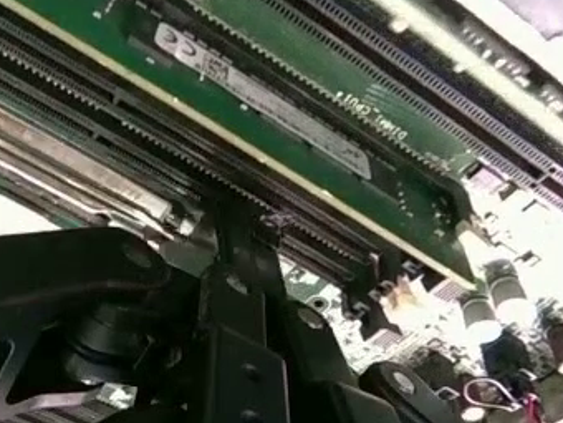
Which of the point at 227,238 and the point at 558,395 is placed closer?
the point at 227,238

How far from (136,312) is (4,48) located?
2.54 inches

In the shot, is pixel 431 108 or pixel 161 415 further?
pixel 431 108

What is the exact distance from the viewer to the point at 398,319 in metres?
0.15

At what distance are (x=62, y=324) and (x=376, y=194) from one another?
0.06 m

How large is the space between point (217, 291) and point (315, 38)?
54 mm

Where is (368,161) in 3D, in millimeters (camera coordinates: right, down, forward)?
(17, -9, 134)

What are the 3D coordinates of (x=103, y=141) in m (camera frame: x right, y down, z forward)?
(-0.039, -0.015, 0.142)

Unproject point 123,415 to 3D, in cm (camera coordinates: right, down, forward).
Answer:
(-2.0, 2.6, 7.9)

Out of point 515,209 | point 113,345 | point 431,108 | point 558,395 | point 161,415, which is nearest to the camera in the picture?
point 161,415

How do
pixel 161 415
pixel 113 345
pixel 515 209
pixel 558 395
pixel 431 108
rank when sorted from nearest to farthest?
pixel 161 415 → pixel 113 345 → pixel 431 108 → pixel 515 209 → pixel 558 395

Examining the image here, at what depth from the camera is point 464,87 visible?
0.13m

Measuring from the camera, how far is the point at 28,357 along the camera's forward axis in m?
0.10

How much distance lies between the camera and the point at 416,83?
0.13 metres

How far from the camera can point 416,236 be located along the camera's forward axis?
4.98 inches

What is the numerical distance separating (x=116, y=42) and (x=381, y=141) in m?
0.06

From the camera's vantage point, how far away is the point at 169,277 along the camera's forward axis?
0.379ft

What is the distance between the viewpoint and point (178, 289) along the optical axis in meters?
0.12

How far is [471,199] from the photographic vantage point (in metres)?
0.16

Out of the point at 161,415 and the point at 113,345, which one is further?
the point at 113,345

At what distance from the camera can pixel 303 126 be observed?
127 mm

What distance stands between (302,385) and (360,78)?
2.57 inches

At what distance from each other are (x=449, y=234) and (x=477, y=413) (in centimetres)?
7.2
